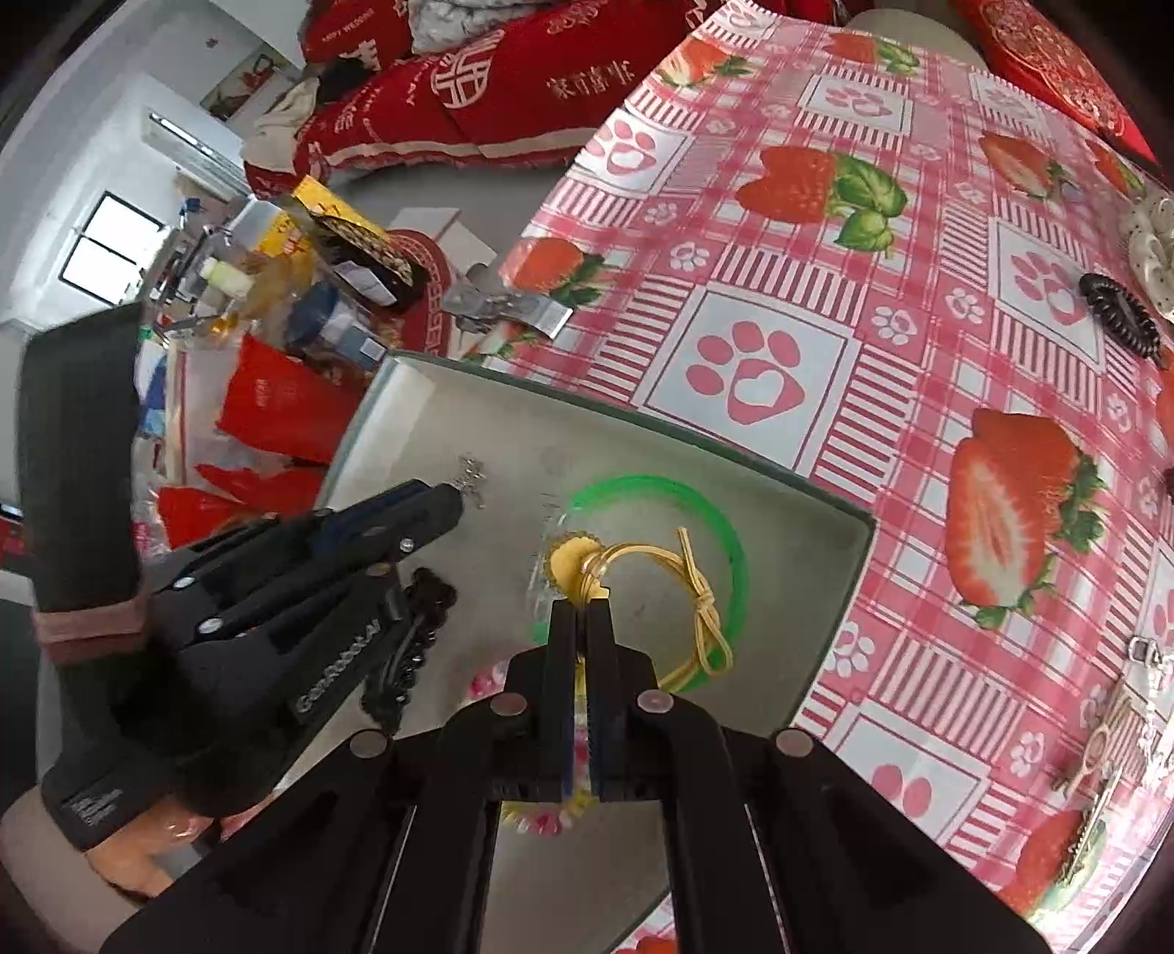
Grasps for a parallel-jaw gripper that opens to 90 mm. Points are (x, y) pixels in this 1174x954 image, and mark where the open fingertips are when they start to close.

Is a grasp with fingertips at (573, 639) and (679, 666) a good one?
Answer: No

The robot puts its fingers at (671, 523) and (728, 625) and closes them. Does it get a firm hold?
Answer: No

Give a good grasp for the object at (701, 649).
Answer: [[619, 649], [787, 582]]

